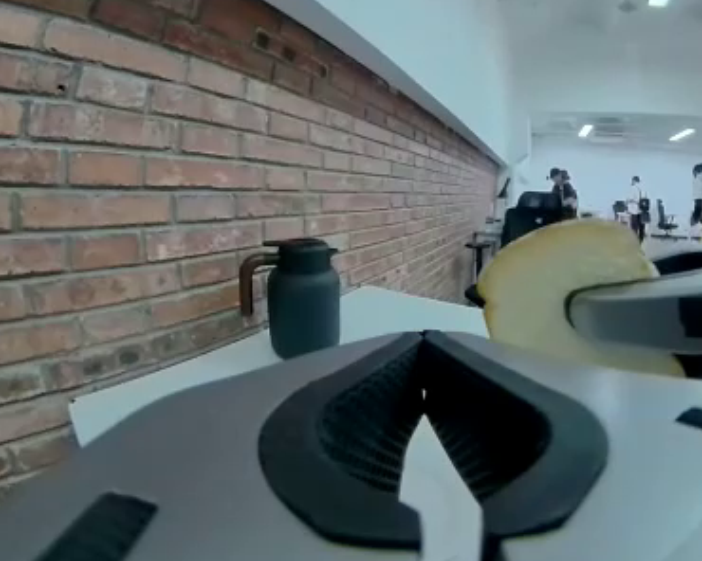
Measured from the camera, the point at (568, 203) is 1.59 metres away.
In this image, the depth of the bread at (562, 289) is roughly 0.13 metres.
The 3D distance between the bread at (562, 289) and the point at (630, 42) comes to 4.11 metres.
